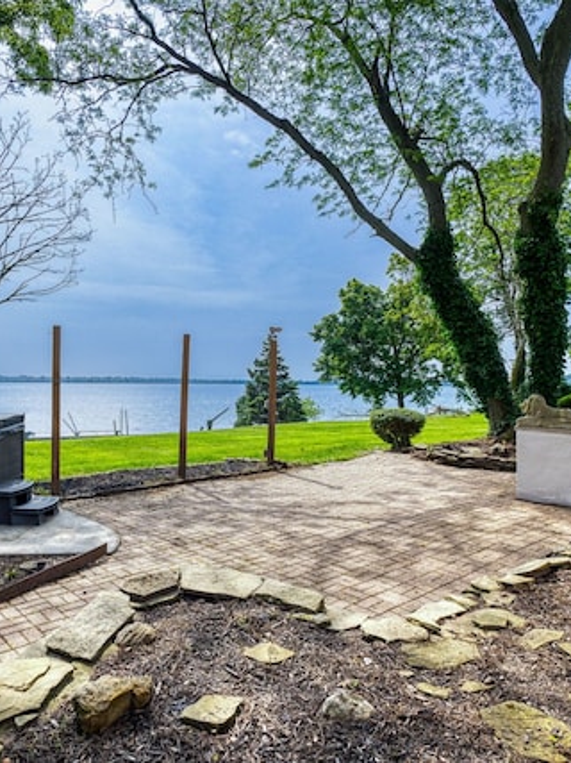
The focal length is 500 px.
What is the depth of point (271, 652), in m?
2.391
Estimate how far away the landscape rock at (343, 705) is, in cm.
193.7
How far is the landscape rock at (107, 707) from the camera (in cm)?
194.0
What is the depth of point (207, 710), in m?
1.921
